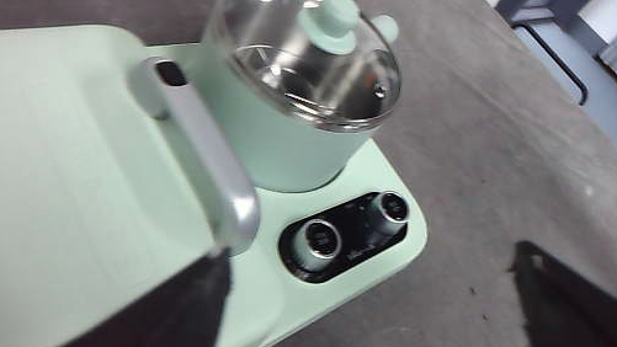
Scanning the picture right to left like Arabic text, which would you reach first, the knob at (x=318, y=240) or the silver handle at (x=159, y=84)?
the knob
If the camera had to face away from the silver handle, which way would it rotate, left or right?
right
